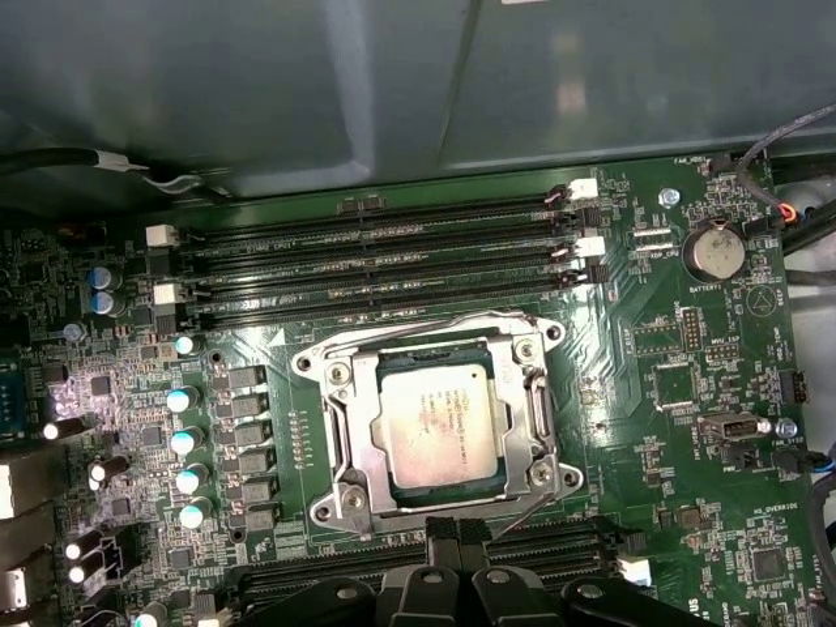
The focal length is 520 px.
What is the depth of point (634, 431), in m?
0.197
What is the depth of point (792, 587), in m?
0.199
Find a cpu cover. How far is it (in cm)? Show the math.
Position in the image: (352, 436)
Opposite edges: (328, 443), (552, 414)
Size in the image = sqrt((552 - 328)^2 + (443 - 414)^2) = 226 px
Real size: about 8.3 cm
Distance = focal length * real size / size in the image = 520 * 8.3 / 226 = 19.1 cm
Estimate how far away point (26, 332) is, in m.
0.186
